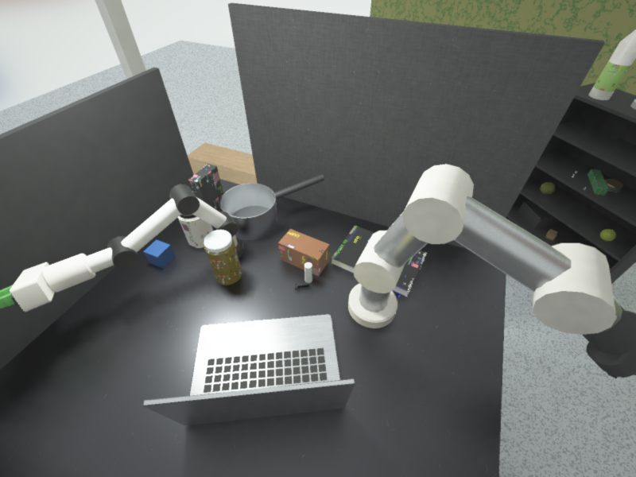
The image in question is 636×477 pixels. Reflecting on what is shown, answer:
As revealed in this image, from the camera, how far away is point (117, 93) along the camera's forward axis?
91.2 centimetres

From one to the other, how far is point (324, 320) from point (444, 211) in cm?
43.0

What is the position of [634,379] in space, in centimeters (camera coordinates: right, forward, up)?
(161.0, 163.9, -71.9)

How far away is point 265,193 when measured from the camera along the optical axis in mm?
1062

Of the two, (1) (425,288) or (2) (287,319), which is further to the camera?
(1) (425,288)

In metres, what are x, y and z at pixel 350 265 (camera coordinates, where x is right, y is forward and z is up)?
(0.090, 0.901, -0.077)

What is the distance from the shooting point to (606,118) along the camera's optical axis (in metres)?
1.739

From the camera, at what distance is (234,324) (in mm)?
788

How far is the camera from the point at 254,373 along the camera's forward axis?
2.314 feet

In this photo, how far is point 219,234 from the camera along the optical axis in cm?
81.3

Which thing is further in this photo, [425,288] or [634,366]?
[425,288]

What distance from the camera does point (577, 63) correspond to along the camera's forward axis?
801mm

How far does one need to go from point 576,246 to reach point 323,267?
1.887 feet

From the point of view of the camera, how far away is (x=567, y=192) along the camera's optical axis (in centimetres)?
203.6

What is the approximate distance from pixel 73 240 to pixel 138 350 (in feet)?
1.358

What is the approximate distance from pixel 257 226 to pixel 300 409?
0.526 m
